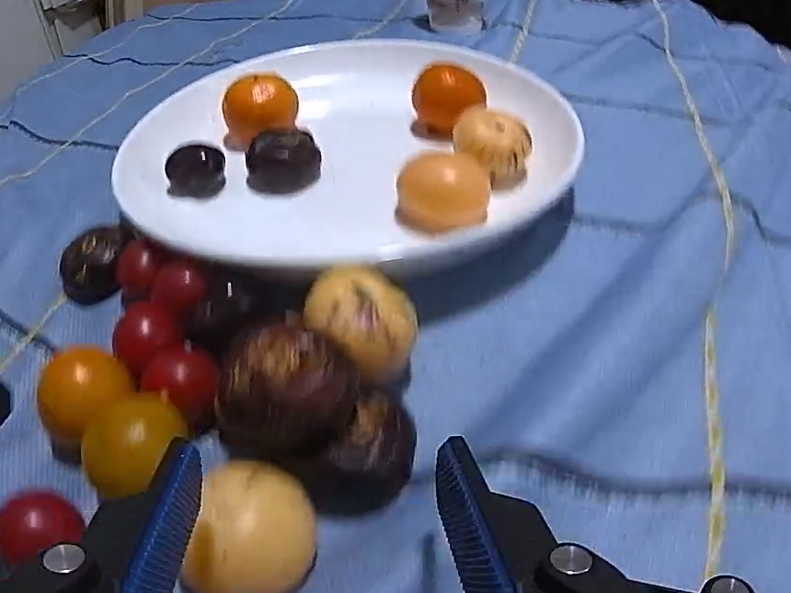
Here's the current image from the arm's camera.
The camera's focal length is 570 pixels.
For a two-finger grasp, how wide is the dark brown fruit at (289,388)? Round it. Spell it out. four centimetres
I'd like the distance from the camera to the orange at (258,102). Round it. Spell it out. thirty-two centimetres
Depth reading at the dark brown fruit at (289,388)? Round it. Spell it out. sixteen centimetres
